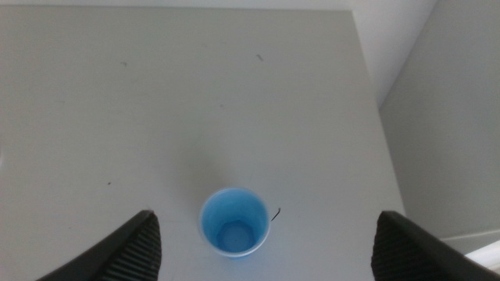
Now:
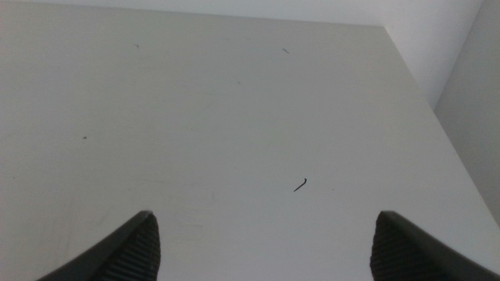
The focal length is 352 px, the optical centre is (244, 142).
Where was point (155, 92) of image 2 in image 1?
[154, 126]
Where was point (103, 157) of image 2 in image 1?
[128, 203]
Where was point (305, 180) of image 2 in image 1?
[279, 209]
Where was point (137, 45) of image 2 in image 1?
[126, 64]
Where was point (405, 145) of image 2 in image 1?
[354, 165]
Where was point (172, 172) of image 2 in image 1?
[182, 213]
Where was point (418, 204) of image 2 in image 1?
[357, 223]
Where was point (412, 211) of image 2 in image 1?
[352, 229]
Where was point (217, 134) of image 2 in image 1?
[211, 169]
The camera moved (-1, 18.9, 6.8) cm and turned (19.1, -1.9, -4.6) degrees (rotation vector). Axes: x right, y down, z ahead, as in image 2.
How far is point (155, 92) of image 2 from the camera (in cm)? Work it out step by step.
In image 1: (154, 126)
Lens distortion: small
Without the rotation = (154, 126) rotated by (-19.1, 1.9, 4.6) degrees = (160, 239)
Disparity in y = 239 - 92 = 147 px
Pixels from centre = 239 - 142 = 97 px
Depth = (focal length * move down - pixels from centre * move ahead) / disparity = (352 * 18.9 - 97 * 6.8) / 147 = (6652.8 - 659.6) / 147 = 5993.2 / 147 = 40.8 cm
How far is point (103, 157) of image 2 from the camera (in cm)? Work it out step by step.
In image 1: (128, 203)
Lens distortion: small
Without the rotation = (128, 203) rotated by (-19.1, 1.9, 4.6) degrees = (118, 324)
Disparity in y = 324 - 157 = 167 px
Pixels from centre = 324 - 142 = 182 px
Depth = (focal length * move down - pixels from centre * move ahead) / disparity = (352 * 18.9 - 182 * 6.8) / 167 = (6652.8 - 1237.6) / 167 = 5415.2 / 167 = 32.4 cm
